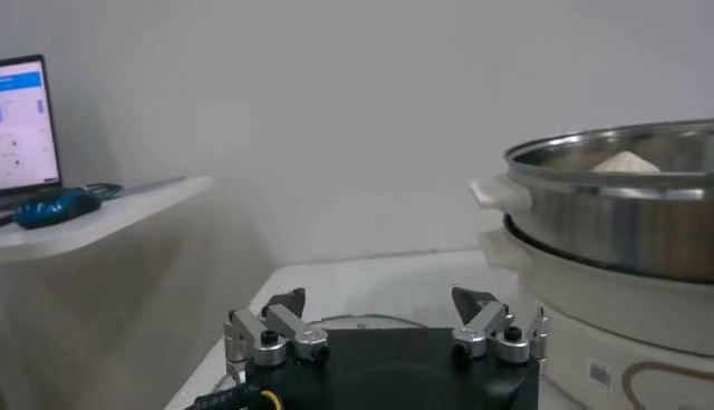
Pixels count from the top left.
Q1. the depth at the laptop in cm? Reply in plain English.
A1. The camera is separated from the laptop by 66.8 cm.

